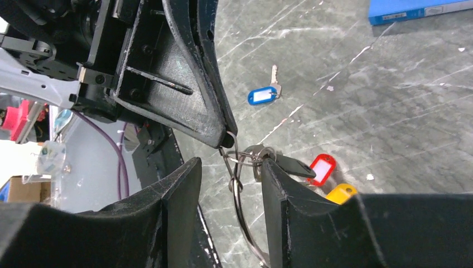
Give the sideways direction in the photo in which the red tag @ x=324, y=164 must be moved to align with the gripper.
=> left
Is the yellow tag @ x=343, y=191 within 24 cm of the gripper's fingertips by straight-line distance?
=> Yes
